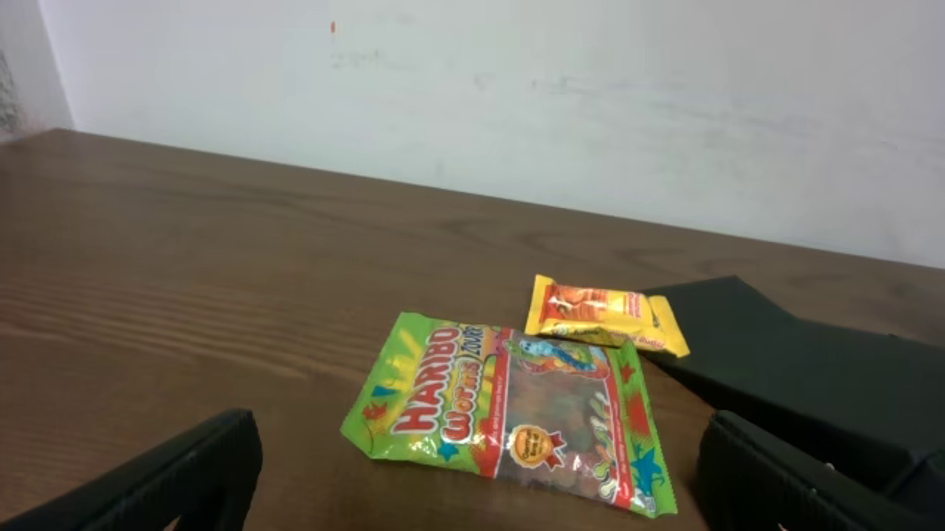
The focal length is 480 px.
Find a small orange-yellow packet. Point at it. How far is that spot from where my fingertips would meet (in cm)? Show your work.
Where the fingertips would meet: at (471, 435), depth ≈ 9.5 cm
Small orange-yellow packet: at (606, 317), depth ≈ 37.7 cm
Forward = object depth - fingertip depth = 37.7 - 9.5 = 28.2 cm
Right of the fingertips ≈ 10.3 cm
Down from the fingertips ≈ 0.7 cm
Distance = sqrt(forward^2 + right^2 + down^2) = sqrt(28.2^2 + 10.3^2 + 0.7^2) = 30.0 cm
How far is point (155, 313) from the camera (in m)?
0.35
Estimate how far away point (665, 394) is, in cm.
35.2
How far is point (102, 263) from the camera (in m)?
0.39
